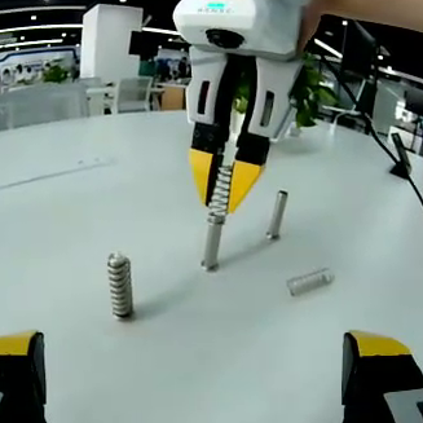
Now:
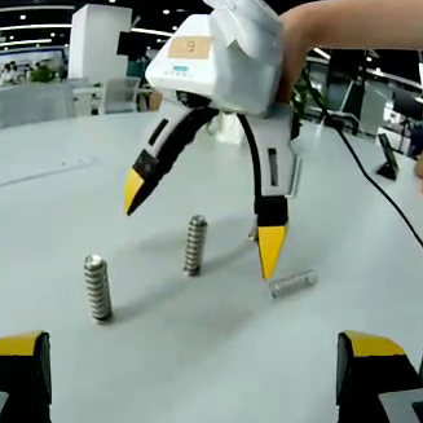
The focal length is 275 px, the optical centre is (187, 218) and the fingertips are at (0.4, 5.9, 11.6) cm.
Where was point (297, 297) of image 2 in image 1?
[314, 295]
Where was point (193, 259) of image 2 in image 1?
[211, 255]
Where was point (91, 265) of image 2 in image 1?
[114, 263]
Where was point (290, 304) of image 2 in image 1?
[307, 302]
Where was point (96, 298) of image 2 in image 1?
[118, 295]
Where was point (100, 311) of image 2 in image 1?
[122, 308]
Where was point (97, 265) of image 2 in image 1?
[120, 263]
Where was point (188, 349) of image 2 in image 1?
[205, 348]
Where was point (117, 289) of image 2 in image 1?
[138, 286]
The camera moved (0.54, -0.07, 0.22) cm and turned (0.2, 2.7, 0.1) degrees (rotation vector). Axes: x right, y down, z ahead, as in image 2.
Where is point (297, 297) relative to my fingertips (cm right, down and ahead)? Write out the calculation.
Match in image 1: (314, 295)
Lens distortion: too large to triangulate
Depth by eye ≈ 23.1 cm
Right of the camera ≈ 10.1 cm
Down from the camera ≈ 7.3 cm
From the fingertips = (right, down, depth) - fingertips = (10.1, 7.3, 23.1) - (0.4, 5.9, 11.6) = (9.7, 1.4, 11.5) cm
Is that point where the fingertips would close? no
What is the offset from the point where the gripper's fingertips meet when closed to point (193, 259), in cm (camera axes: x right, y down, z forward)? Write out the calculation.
Match in image 1: (211, 255)
Lens distortion: small
Corrected for the turn = (211, 255) rotated by (-0.2, -2.7, -0.1) degrees = (198, 256)
Disparity in x = 198 - 193 = 5 px, too small to triangulate
Depth by eye ≈ 24.5 cm
Right of the camera = (x - centre x) · depth / focal length = (193 - 187) · 24.5 / 275 = 0.5 cm
Down from the camera = (y - centre y) · depth / focal length = (259 - 218) · 24.5 / 275 = 3.7 cm
From the fingertips = (right, down, depth) - fingertips = (0.5, 3.7, 24.5) - (0.4, 5.9, 11.6) = (0.1, -2.2, 12.9) cm
Is that point where the fingertips would close? no
